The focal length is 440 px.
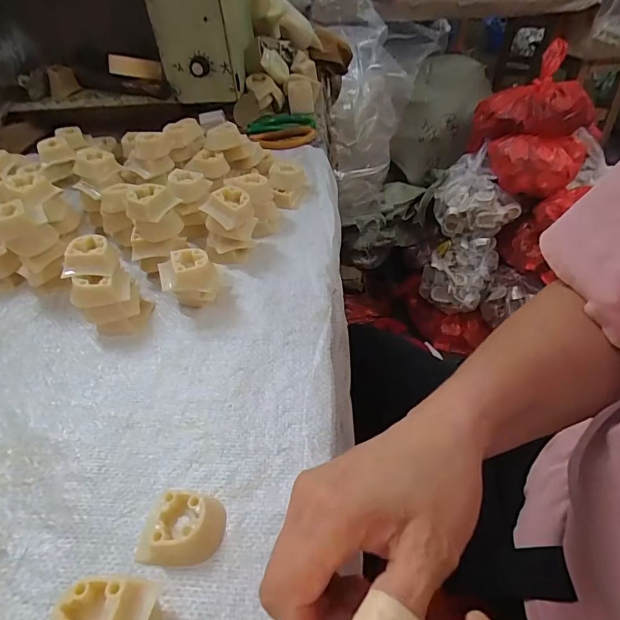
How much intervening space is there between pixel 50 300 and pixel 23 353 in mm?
65

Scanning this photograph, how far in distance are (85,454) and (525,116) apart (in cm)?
122.8

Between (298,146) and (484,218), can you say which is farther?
(484,218)

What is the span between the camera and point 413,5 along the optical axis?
1.392m

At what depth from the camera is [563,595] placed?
0.926 feet

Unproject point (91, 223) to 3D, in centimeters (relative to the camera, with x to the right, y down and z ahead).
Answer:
(-24.1, -9.6, 48.6)

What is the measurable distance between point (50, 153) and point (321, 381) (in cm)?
40.3

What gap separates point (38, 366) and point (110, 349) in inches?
2.18

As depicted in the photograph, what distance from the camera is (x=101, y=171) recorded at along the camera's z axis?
0.457 metres

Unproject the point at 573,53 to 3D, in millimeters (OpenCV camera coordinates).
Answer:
(994, -967, 1660)

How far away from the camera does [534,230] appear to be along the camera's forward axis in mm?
1140

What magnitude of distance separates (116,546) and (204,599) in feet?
0.204

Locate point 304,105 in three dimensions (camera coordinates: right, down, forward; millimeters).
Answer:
(-10, -337, 724)

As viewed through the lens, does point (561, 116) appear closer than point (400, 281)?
Yes

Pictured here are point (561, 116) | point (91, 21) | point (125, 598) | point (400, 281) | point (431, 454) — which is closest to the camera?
point (431, 454)

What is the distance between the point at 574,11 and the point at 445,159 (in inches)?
25.85

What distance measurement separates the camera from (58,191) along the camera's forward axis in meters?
0.435

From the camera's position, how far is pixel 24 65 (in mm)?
668

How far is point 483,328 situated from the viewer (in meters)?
1.229

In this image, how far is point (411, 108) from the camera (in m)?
1.288

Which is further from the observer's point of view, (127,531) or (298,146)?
(298,146)

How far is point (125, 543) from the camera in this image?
252 mm

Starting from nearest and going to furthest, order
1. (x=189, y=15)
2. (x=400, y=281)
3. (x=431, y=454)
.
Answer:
(x=431, y=454) < (x=189, y=15) < (x=400, y=281)
